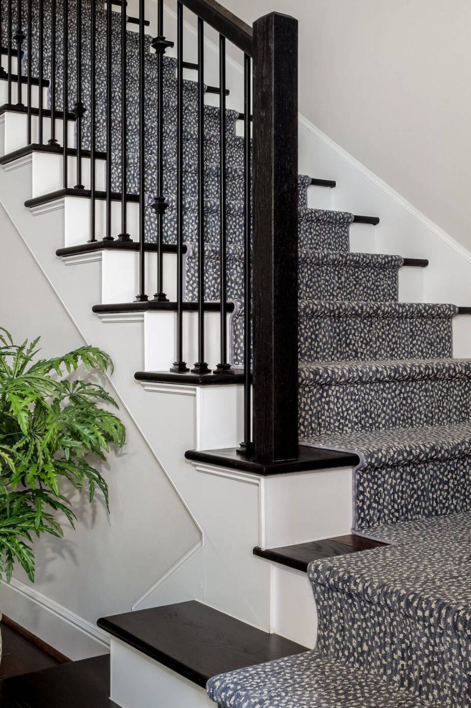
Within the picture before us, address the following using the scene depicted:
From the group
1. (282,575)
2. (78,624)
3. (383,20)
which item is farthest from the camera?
(383,20)

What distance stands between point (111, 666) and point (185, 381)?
62 centimetres

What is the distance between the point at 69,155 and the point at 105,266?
0.53 metres

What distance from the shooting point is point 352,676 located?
1502 mm

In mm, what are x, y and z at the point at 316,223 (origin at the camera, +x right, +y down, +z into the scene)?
(272, -440, 2843)

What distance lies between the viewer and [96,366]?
2.20m

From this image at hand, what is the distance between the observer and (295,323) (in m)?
1.76

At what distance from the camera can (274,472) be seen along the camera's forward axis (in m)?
1.69

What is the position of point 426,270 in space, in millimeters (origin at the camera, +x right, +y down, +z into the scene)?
(642, -285, 2880)

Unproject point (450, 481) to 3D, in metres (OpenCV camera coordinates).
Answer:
(0.50, 0.29, 2.02)

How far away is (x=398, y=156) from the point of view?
2.93m

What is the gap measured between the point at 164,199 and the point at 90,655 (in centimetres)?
128

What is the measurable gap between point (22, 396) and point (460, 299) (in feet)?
4.98

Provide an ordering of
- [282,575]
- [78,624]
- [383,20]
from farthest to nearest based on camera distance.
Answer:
[383,20] > [78,624] > [282,575]

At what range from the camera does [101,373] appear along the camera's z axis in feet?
7.30

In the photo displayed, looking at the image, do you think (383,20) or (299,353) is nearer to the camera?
(299,353)

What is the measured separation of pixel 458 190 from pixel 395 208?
27 centimetres

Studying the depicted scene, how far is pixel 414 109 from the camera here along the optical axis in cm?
285

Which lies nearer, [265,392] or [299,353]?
[265,392]

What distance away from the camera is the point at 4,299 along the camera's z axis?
273cm

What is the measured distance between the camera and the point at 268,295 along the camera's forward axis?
173cm

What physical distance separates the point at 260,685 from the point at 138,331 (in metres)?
0.92

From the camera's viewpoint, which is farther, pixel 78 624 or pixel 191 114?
pixel 191 114
